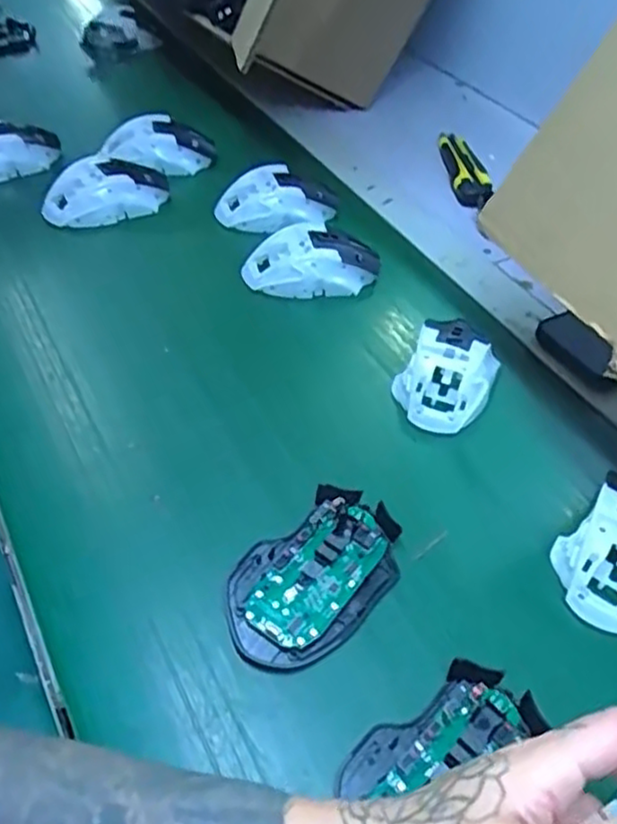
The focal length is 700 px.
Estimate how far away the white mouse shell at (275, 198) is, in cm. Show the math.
Edges: (214, 216), (330, 192)
Actual size ≈ 11.4 cm
Size in the image = √((330 − 214)² + (216 − 192)²) = 118 px
Distance = focal length × actual size ÷ size in the image = 700 × 11.4 ÷ 118 = 67.6 cm
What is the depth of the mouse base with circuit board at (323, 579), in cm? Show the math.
Edges: (237, 650), (388, 511)
Actual size ≈ 11.8 cm
Size in the image = √((388 − 237)² + (650 − 511)²) = 205 px
Distance = focal length × actual size ÷ size in the image = 700 × 11.8 ÷ 205 = 40.3 cm
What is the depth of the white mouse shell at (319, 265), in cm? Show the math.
Edges: (241, 266), (380, 265)
Actual size ≈ 11.9 cm
Size in the image = √((380 − 241)² + (266 − 265)²) = 139 px
Distance = focal length × actual size ÷ size in the image = 700 × 11.9 ÷ 139 = 59.9 cm
